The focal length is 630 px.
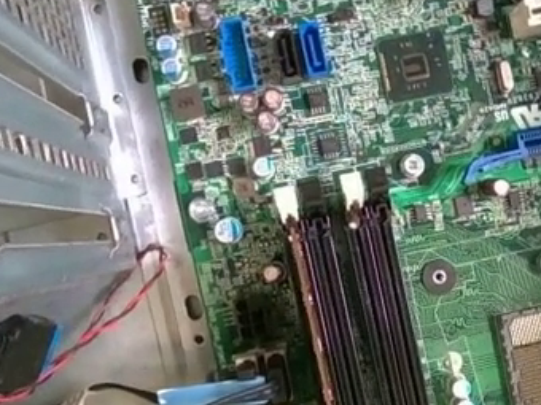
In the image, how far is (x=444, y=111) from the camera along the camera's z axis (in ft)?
0.70

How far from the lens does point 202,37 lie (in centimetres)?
21.5

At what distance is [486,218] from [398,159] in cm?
3.6

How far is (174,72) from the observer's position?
0.684ft

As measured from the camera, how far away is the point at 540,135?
0.20 metres

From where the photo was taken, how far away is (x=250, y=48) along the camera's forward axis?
215 mm

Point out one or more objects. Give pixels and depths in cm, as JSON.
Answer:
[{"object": "ram", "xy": [312, 327], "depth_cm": 20.4}]

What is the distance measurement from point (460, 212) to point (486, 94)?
0.04m

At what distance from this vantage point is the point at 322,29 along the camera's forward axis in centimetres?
21.6

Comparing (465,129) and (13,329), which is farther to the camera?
(465,129)

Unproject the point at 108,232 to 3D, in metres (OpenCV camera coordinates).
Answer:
(-0.053, 0.010, 0.209)

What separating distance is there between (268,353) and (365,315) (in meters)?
0.03

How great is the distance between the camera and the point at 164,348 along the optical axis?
22.3cm

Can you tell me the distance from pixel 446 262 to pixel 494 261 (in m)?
0.02

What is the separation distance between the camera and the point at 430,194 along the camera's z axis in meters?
0.21

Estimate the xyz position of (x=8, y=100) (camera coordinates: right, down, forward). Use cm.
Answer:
(-5.6, -2.2, 14.1)

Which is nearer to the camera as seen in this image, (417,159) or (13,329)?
(13,329)

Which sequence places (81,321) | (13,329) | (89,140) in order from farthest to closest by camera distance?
1. (81,321)
2. (89,140)
3. (13,329)
